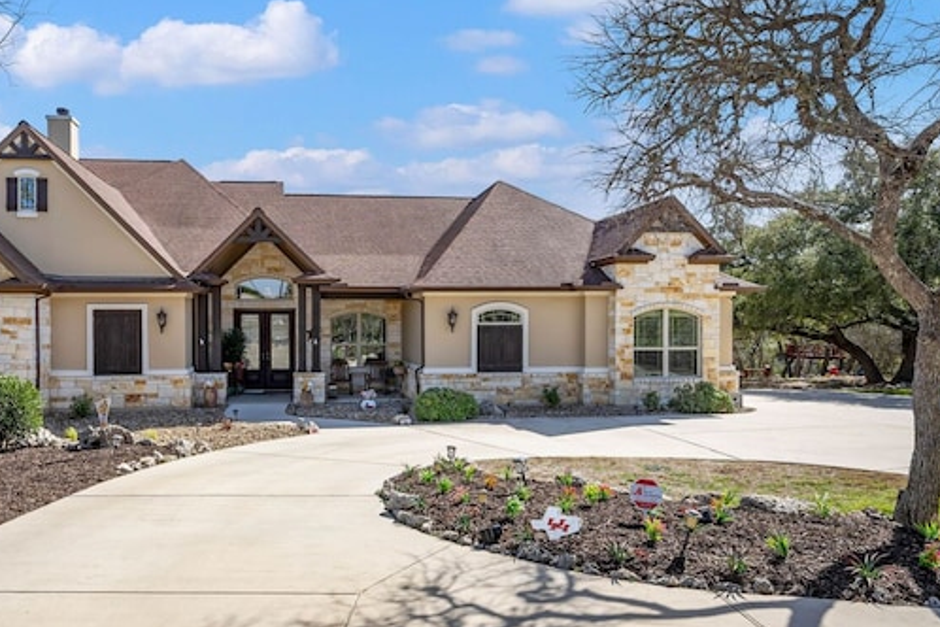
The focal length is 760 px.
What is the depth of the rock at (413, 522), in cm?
783.4
